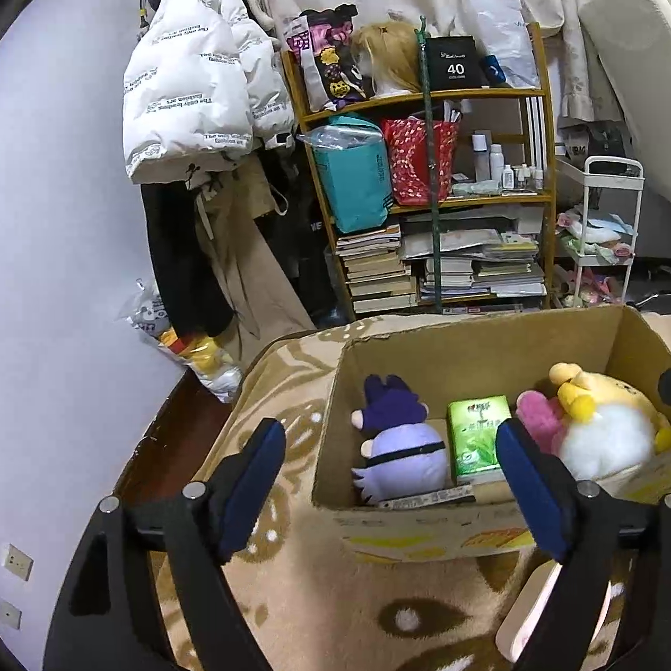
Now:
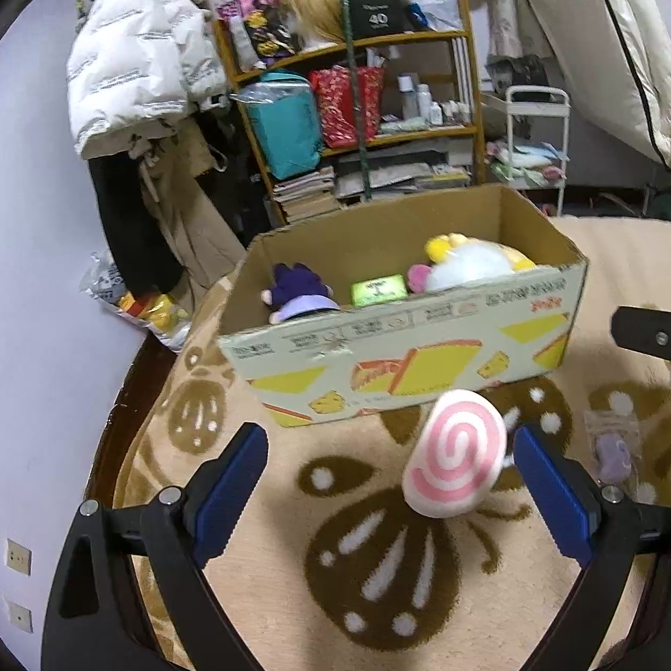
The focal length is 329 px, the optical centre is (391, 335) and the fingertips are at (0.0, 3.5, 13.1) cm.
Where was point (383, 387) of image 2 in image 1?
[492, 543]
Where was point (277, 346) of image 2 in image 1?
[392, 522]
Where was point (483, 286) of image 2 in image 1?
[633, 471]
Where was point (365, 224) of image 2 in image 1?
[472, 339]
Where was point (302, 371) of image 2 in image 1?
[411, 537]
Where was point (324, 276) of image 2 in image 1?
[422, 393]
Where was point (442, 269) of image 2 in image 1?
[587, 437]
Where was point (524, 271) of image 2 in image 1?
out of view
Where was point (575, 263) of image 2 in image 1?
out of view
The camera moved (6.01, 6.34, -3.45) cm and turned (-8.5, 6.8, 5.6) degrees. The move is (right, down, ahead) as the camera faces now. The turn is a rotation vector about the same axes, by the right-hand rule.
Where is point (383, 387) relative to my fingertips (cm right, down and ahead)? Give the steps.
In image 1: (492, 543)
Lens distortion: too large to triangulate
Depth by eye ≈ 23.0 cm
Right of the camera = (x − centre x) × depth / focal length = (383 − 391) × 23.0 / 329 = -0.6 cm
Down from the camera = (y − centre y) × depth / focal length = (387 − 335) × 23.0 / 329 = 3.6 cm
From the fingertips = (right, down, depth) − fingertips = (-0.6, 3.6, 23.0) − (0.0, 3.5, 13.1) = (-0.6, 0.1, 9.9) cm
Between the fingers? no
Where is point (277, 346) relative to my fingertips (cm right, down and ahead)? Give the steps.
In image 1: (392, 522)
Lens distortion: too large to triangulate
Depth by eye ≈ 18.7 cm
Right of the camera ≈ -6.8 cm
Down from the camera ≈ 0.6 cm
From the fingertips = (right, down, depth) − fingertips = (-6.8, 0.6, 18.7) − (0.0, 3.5, 13.1) = (-6.8, -2.9, 5.6) cm
Between the fingers? no
